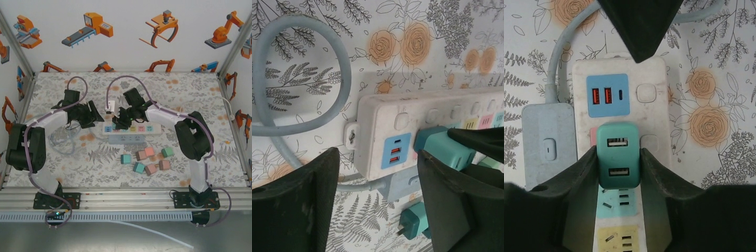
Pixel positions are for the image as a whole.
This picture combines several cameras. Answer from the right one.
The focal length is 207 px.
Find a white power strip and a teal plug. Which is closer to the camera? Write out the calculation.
White power strip: pixel (621, 79), depth ≈ 16.8 cm
Teal plug: pixel (619, 156), depth ≈ 12.3 cm
Compare the depths: 12.3 < 16.8
Closer: teal plug
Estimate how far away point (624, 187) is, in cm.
12.4
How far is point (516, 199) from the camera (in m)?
0.040
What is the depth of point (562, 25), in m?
0.195
